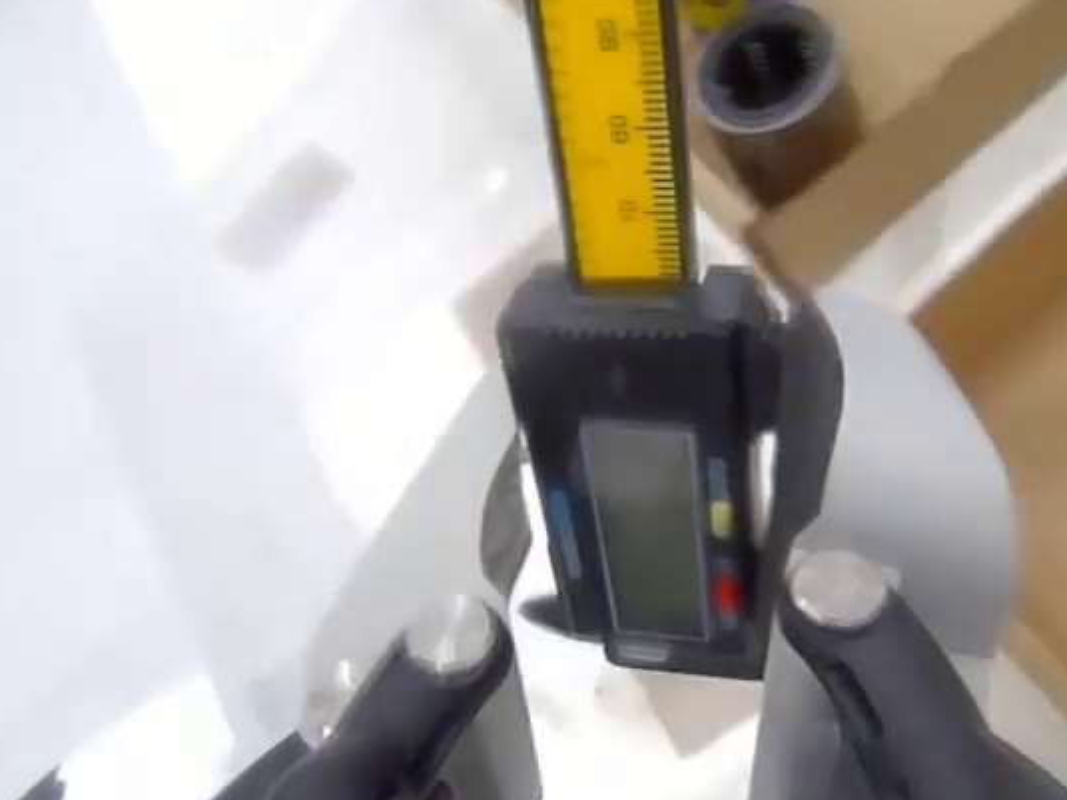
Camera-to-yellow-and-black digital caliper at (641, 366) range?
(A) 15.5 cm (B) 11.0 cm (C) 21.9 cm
B
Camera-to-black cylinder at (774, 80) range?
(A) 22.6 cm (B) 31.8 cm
B
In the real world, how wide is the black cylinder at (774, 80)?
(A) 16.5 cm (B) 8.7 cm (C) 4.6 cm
C
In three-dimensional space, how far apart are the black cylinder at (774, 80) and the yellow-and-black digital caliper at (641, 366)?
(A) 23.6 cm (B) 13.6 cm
A
